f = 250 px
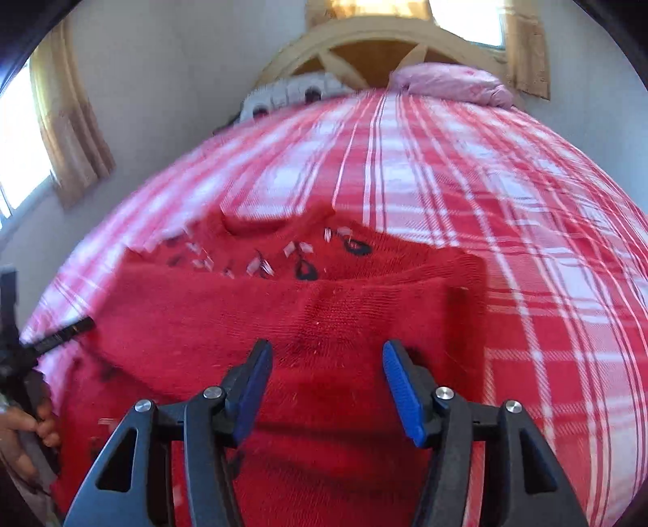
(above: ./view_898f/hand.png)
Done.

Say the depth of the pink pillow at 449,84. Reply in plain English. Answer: By my estimate, the pink pillow at 449,84 is 743 millimeters from the camera.
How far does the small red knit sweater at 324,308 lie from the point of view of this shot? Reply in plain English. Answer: By my estimate, the small red knit sweater at 324,308 is 162 millimeters from the camera.
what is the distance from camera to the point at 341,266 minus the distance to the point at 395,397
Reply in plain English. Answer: The distance from the camera to the point at 341,266 exceeds that to the point at 395,397 by 111 millimeters.
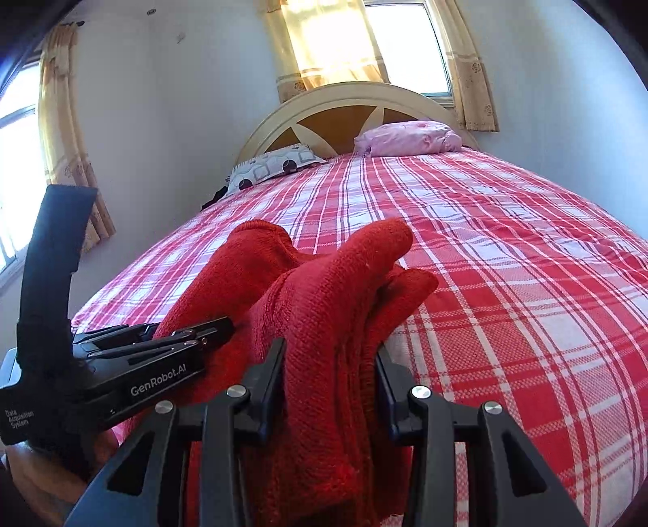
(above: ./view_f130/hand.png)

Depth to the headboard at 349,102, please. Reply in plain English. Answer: The distance between the lens and the headboard at 349,102 is 1407 millimeters.
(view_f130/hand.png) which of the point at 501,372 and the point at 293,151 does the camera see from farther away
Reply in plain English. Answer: Out of the point at 501,372 and the point at 293,151, the one further from the camera is the point at 293,151.
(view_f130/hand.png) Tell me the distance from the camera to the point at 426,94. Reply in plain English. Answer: From where the picture was taken, the point at 426,94 is about 1361 millimeters away.
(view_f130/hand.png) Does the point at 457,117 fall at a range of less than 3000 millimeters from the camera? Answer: yep
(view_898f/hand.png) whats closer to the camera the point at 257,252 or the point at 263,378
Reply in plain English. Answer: The nearer to the camera, of the point at 257,252 and the point at 263,378, is the point at 263,378.
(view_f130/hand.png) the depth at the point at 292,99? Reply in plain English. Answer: Measured from the camera, the point at 292,99 is 1457 millimeters away.
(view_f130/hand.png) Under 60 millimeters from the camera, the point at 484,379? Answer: nope
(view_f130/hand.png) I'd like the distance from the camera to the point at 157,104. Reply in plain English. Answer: The point at 157,104 lies at roughly 1422 millimeters from the camera.
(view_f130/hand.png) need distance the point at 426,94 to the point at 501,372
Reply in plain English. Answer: The vector from the point at 426,94 to the point at 501,372 has a length of 1981 millimeters.
